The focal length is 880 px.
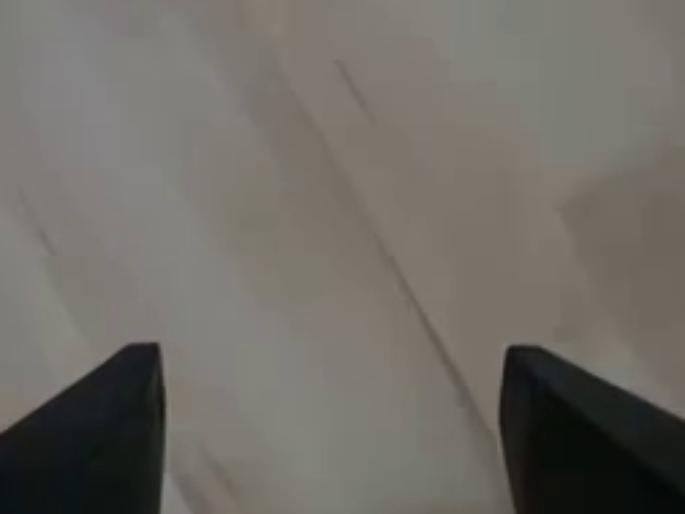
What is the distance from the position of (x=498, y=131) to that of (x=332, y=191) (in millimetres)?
48

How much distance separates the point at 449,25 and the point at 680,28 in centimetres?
6.1

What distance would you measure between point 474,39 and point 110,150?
0.107 meters

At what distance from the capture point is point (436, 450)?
0.265 metres

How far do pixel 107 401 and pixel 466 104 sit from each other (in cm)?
18.1

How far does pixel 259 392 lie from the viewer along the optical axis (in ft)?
0.861

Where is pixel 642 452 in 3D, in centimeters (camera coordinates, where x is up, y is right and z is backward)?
(-1.7, 2.6, -8.1)

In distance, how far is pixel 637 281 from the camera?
25.7cm

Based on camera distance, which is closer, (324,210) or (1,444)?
(1,444)

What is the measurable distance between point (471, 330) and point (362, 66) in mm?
81

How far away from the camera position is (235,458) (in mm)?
266

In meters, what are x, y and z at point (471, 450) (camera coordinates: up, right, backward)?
(-0.056, 0.036, -0.265)

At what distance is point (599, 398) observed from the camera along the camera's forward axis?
9.5cm

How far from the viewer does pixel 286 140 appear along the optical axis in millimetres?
249

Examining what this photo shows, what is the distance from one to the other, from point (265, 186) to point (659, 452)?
18.1 cm

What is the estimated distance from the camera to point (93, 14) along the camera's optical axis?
24.3cm

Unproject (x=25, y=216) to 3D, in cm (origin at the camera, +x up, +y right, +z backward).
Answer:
(1.2, -9.4, -25.3)

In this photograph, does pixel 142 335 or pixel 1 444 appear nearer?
pixel 1 444

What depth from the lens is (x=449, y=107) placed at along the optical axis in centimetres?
24.8

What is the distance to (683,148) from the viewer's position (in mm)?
250

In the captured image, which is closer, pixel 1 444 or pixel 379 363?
pixel 1 444
